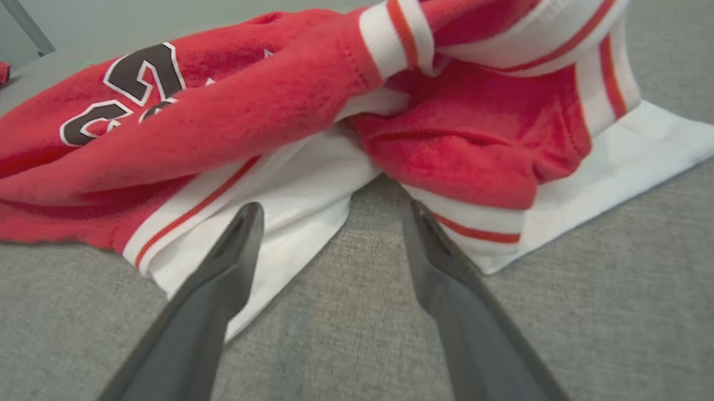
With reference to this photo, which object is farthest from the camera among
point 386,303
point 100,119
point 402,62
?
point 100,119

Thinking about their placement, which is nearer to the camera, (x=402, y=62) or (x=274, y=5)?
(x=402, y=62)

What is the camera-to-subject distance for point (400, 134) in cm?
12.2

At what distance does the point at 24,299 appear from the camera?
0.482ft

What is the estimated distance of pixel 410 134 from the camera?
12.0 cm

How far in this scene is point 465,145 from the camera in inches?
4.40

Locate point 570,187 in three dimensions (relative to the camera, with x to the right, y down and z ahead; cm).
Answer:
(8.0, -0.5, 13.9)

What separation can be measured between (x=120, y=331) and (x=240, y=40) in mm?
159

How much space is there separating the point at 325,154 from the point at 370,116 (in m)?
0.027

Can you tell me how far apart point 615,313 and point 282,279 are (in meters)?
0.105

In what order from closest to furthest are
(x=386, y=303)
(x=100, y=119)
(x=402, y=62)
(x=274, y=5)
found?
(x=402, y=62) → (x=386, y=303) → (x=100, y=119) → (x=274, y=5)

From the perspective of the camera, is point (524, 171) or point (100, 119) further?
point (100, 119)

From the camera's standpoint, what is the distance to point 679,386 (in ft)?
0.320

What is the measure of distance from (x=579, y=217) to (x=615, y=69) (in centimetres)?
5.1

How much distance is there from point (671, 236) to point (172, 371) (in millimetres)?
150

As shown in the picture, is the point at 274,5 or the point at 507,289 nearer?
the point at 507,289

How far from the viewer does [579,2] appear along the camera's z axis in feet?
0.300

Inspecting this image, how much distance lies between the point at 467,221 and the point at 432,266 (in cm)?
3.3

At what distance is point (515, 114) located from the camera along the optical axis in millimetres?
114

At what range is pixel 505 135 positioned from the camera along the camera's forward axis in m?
0.113

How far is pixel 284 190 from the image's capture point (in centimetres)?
14.1

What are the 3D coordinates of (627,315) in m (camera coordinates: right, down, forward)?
(0.079, 0.034, 0.109)

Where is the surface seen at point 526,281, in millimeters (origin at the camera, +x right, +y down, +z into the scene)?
(54, 26, 119)
